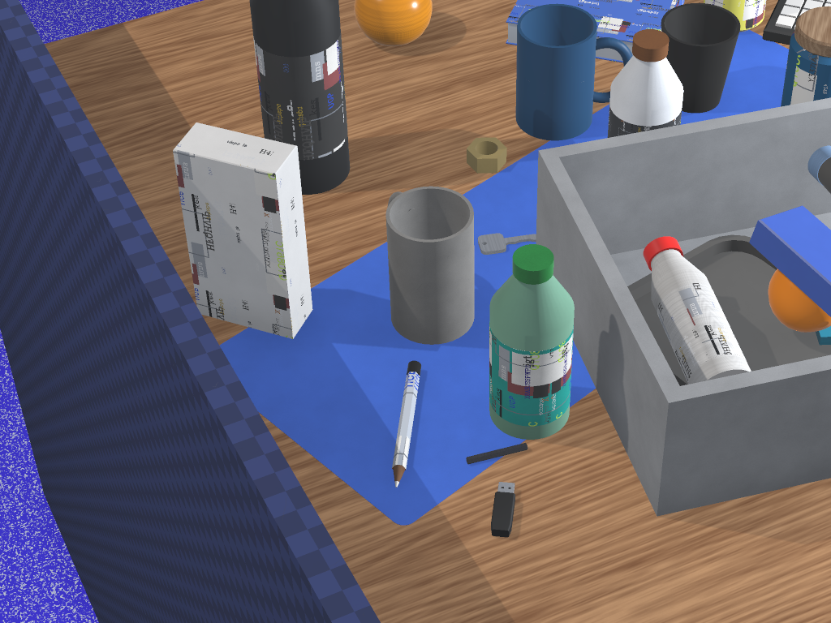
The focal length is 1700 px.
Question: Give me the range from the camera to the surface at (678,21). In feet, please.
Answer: 5.3

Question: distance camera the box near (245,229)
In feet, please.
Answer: 4.4

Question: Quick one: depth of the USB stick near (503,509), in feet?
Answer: 4.1

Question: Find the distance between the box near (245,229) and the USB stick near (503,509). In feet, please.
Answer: 1.0

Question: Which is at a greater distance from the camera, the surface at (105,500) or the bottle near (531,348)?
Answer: surface at (105,500)

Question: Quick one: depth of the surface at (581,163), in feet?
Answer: 4.6

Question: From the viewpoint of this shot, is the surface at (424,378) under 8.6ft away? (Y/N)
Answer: Y.

